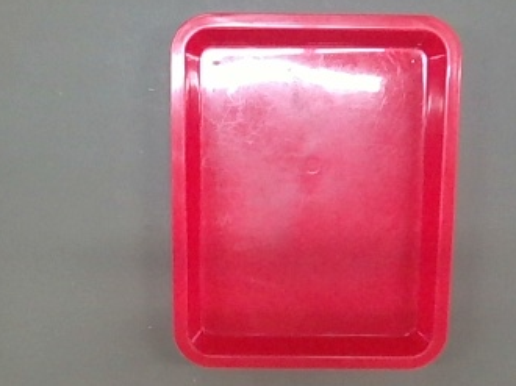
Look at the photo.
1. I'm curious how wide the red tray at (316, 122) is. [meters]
0.262 m
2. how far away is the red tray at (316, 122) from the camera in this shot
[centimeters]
58.4 cm
